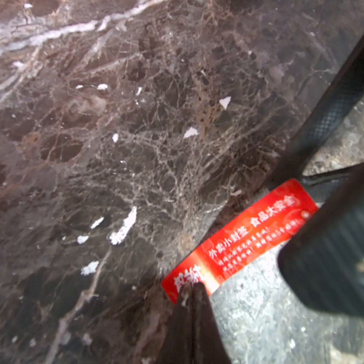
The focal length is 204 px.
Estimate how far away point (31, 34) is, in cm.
11.4
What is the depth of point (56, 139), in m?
0.105
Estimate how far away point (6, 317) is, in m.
0.087
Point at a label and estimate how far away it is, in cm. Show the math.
Location: (249, 232)
Endpoints: (225, 226), (250, 262)
Size in pixels = √((250 − 225)² + (262 − 226)²) = 44 px
Physical size ≈ 2.0 cm
Distance = focal length × physical size / size in pixels = 204 × 2.0 / 44 = 9.3 cm
